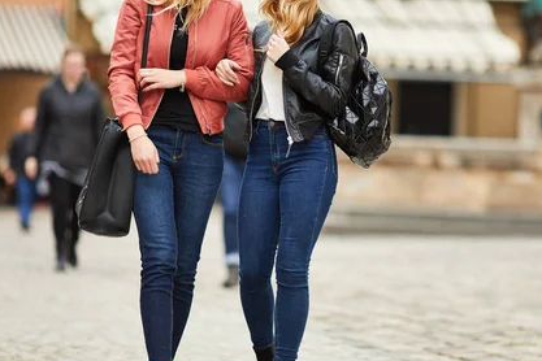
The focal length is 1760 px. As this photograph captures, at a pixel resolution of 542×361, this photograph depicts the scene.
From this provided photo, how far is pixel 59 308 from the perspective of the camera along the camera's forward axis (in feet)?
35.0

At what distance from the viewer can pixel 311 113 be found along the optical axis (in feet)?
20.9

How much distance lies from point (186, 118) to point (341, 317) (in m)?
4.36

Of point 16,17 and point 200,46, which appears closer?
point 200,46

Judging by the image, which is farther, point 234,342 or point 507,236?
point 507,236

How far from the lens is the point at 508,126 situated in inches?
1290

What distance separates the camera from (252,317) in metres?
6.61

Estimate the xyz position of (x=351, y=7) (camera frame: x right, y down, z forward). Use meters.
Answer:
(1.43, -3.07, 31.19)

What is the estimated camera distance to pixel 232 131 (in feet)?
39.0

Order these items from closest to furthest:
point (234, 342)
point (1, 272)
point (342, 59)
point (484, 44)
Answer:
1. point (342, 59)
2. point (234, 342)
3. point (1, 272)
4. point (484, 44)

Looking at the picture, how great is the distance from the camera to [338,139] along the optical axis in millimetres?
6418

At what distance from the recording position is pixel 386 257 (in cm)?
1625

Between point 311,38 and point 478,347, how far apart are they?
317 centimetres

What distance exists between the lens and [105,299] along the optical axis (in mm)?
11357

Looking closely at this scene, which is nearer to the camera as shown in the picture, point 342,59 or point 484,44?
point 342,59

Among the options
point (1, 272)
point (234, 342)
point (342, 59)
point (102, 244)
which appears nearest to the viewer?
point (342, 59)

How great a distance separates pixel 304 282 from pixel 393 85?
87.9ft

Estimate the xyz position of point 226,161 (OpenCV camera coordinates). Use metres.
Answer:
(-0.31, -0.13, 12.29)

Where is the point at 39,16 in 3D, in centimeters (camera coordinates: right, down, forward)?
(-409, -291, 3122)

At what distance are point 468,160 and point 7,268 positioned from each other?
7465 mm

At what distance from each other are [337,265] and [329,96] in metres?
8.93

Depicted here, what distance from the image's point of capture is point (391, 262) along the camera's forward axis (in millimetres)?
15541

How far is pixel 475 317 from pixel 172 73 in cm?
483
